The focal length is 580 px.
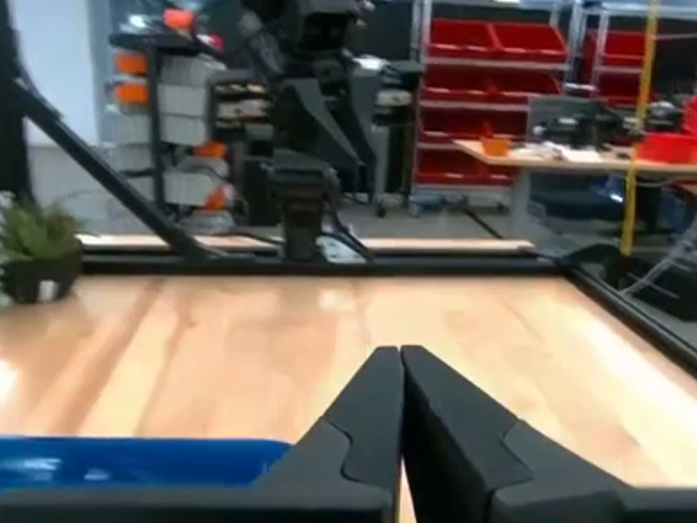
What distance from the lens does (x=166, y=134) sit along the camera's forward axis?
2.68 metres

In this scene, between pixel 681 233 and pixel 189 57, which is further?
pixel 681 233

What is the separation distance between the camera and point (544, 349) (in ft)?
1.91

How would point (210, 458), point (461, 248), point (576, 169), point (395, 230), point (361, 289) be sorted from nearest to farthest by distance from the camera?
1. point (210, 458)
2. point (361, 289)
3. point (461, 248)
4. point (576, 169)
5. point (395, 230)

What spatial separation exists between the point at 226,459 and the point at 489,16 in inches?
188.15

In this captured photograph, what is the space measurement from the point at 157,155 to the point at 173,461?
8.182 ft

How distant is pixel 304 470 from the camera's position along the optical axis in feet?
0.20

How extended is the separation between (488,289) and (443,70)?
162.06 inches

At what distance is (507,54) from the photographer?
4.50 metres

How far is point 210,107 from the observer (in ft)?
1.40

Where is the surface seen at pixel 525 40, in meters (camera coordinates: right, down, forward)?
(1.383, -1.730, 4.521)

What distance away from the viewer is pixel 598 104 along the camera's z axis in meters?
2.94

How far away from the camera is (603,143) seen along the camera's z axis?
2867mm

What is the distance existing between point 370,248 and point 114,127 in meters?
2.23

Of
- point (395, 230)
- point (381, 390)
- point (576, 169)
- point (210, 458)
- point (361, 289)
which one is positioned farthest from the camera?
point (395, 230)

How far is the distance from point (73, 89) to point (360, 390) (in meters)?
5.52

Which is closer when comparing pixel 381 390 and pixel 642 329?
pixel 381 390

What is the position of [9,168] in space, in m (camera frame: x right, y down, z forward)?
(-0.404, -0.111, 0.677)

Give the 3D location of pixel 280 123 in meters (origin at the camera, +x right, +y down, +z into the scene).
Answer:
(-0.052, -0.104, 0.437)

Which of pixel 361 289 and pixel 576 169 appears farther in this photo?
pixel 576 169

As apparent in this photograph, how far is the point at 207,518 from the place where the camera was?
0.114ft

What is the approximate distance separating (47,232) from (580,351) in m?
0.58

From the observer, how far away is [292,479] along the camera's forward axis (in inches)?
2.32
